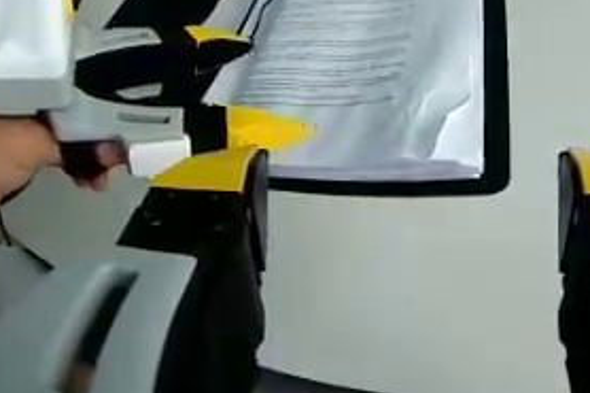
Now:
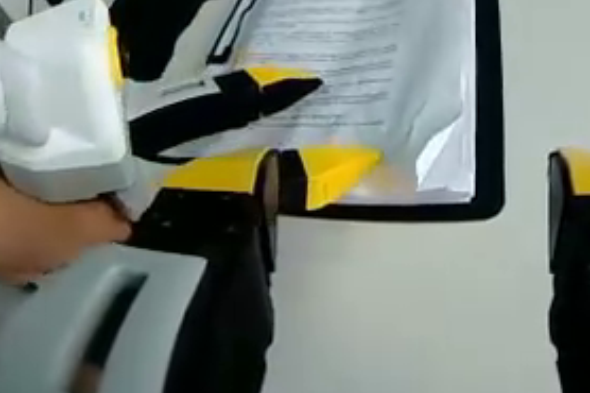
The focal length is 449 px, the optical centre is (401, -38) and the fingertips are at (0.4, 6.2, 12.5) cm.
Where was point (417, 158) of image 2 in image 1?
[428, 136]
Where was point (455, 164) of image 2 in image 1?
[463, 141]
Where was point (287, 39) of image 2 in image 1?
[305, 28]
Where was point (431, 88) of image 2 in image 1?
[441, 73]
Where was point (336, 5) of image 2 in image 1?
out of view
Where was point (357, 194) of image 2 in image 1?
[370, 169]
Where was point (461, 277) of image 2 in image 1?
[469, 245]
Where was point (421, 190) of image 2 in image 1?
[432, 163]
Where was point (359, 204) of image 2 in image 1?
[372, 180]
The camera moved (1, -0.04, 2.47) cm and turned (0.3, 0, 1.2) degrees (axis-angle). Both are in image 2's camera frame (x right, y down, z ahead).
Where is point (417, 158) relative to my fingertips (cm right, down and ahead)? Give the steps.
Match in image 1: (428, 136)
Lens distortion: too large to triangulate
Depth ~ 21.2 cm
Right of the camera ~ 0.8 cm
Down from the camera ~ 9.9 cm
From the fingertips = (right, down, depth) - fingertips = (0.8, 9.9, 21.2) - (0.4, 6.2, 12.5) = (0.4, 3.7, 8.7) cm
Between the fingers? no
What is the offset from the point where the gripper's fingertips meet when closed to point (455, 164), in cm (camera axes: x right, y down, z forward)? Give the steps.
Match in image 1: (463, 141)
Lens distortion: too large to triangulate
Depth ~ 20.6 cm
Right of the camera ~ 2.6 cm
Down from the camera ~ 10.0 cm
From the fingertips = (right, down, depth) - fingertips = (2.6, 10.0, 20.6) - (0.4, 6.2, 12.5) = (2.2, 3.8, 8.1) cm
Between the fingers? no
